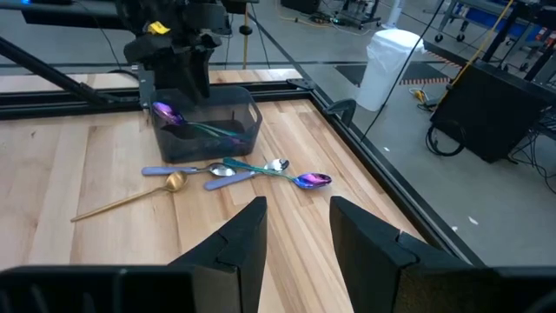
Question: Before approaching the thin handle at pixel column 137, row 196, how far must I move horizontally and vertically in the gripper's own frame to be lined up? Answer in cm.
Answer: left: 24, down: 16

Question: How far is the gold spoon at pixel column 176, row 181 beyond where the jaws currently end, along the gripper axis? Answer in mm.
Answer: 337

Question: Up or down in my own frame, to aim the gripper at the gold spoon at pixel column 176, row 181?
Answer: down

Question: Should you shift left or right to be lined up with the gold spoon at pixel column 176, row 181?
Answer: left

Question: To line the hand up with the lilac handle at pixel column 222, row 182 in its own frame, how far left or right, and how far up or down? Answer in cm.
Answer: left: 11, down: 16

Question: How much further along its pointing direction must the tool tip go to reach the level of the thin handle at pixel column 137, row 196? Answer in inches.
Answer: 12

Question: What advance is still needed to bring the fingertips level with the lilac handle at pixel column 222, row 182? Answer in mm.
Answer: 364

